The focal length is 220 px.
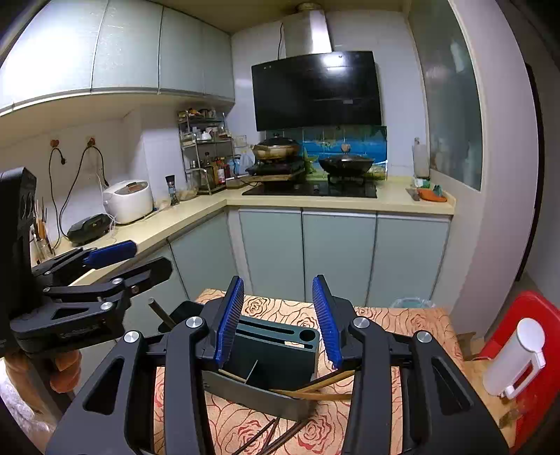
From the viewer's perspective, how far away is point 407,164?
1.233m

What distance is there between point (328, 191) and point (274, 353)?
981 millimetres

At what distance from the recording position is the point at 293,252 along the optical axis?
1165mm

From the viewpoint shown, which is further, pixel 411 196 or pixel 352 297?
pixel 352 297

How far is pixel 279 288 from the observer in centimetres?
131.2

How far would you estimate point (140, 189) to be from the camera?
3.150 ft

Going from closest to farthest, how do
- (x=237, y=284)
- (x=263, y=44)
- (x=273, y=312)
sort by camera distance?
1. (x=237, y=284)
2. (x=273, y=312)
3. (x=263, y=44)

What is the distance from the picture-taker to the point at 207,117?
1.342 metres

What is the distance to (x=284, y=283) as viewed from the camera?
1.278 metres

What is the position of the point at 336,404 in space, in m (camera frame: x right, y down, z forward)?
(0.095, 0.286, 0.255)

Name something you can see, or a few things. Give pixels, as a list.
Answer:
- red stool [517, 308]
- white kettle [515, 360]

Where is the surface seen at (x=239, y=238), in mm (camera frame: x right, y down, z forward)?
(-234, 56, 1274)

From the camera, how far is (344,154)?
1113 millimetres

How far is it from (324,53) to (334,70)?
0.151 metres

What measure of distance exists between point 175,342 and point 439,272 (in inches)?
47.50

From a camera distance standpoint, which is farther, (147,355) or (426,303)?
(426,303)

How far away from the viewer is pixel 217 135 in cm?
143.8

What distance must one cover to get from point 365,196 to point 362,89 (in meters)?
0.720
